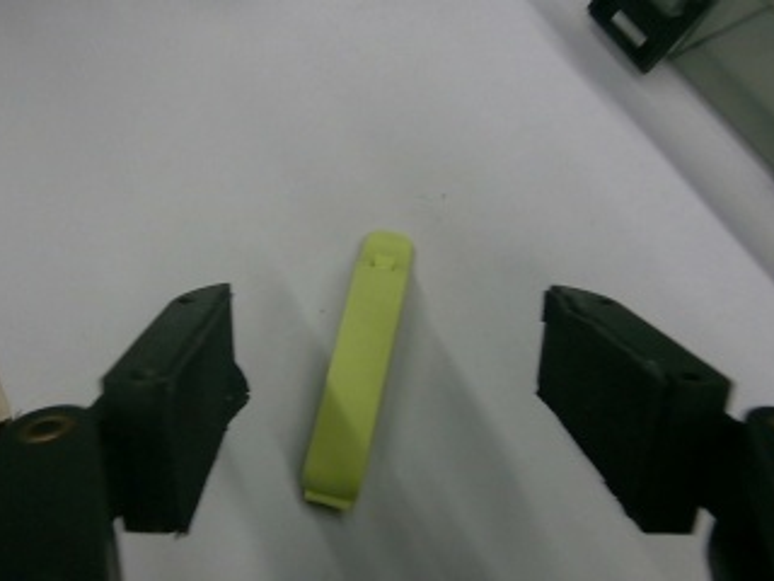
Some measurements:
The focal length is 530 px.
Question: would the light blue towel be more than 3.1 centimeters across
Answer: I can't tell, because I don't see any light blue towel.

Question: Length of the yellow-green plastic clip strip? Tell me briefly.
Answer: Maybe 7 centimeters.

